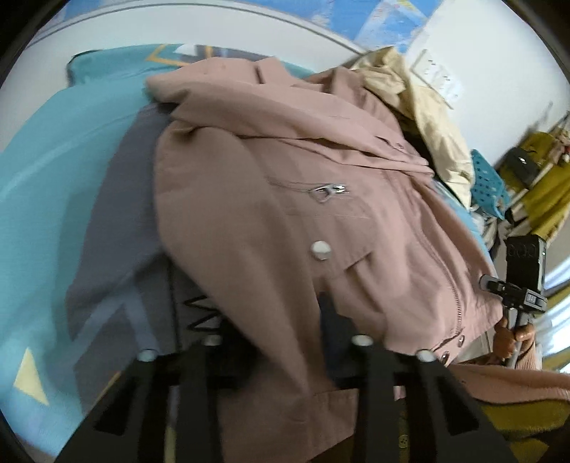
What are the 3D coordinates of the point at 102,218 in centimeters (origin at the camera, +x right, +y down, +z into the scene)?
(-11.0, -1.5, 9.5)

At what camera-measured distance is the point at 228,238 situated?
0.103 m

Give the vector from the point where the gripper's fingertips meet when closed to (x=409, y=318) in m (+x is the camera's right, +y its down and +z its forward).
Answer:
(0.088, 0.018, 0.000)

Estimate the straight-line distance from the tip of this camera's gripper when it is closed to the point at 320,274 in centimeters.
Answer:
2.7

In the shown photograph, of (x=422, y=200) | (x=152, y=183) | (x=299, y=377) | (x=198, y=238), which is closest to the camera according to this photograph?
(x=299, y=377)

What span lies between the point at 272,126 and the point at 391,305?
0.180 metres

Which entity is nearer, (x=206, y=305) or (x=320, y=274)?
(x=206, y=305)

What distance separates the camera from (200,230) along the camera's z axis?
10.5cm

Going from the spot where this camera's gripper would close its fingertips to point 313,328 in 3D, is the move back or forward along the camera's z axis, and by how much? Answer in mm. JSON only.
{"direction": "back", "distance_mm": 33}

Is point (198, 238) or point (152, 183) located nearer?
point (198, 238)

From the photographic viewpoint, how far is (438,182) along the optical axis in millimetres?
396

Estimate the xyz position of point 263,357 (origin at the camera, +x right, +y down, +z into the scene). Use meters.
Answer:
(-0.010, 0.050, 0.087)

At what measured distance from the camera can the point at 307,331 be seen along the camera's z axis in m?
0.097

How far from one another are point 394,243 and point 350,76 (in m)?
0.346

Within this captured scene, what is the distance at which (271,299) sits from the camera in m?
0.095

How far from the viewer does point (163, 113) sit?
169 millimetres

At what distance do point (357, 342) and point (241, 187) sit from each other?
9.8 cm

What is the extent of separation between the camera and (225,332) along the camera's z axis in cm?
8.6

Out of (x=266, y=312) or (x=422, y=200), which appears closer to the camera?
(x=266, y=312)

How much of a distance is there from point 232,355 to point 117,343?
6.4 centimetres

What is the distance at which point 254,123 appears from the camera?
0.564 feet

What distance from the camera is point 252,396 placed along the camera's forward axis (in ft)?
0.254

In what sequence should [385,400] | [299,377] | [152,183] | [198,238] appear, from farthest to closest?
[152,183] → [198,238] → [299,377] → [385,400]

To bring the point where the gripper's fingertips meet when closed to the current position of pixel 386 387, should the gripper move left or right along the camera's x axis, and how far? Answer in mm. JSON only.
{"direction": "right", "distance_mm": 31}

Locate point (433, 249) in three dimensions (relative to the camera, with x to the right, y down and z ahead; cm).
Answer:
(16.8, 0.7, 20.7)

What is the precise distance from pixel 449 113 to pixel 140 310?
839mm

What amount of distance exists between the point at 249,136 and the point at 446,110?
26.86 inches
